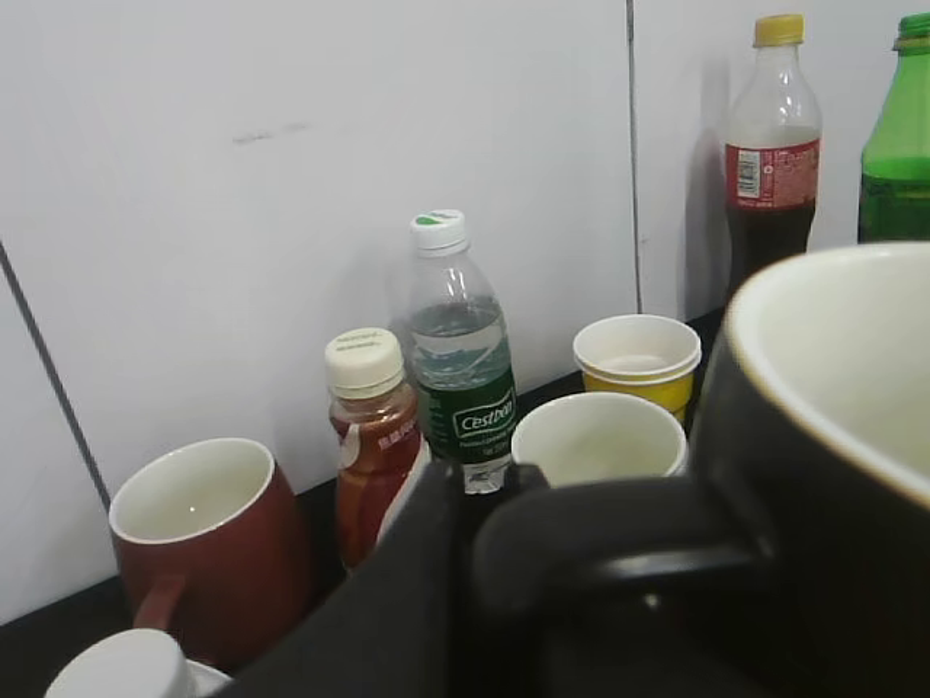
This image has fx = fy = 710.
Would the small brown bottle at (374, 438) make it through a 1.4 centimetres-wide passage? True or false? False
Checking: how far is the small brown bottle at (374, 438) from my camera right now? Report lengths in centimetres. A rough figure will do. About 29 centimetres
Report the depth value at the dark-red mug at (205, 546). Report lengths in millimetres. About 311 millimetres
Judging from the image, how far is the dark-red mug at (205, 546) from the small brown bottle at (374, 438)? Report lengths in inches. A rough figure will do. About 4 inches
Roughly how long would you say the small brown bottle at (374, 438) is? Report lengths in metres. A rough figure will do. About 0.08 metres
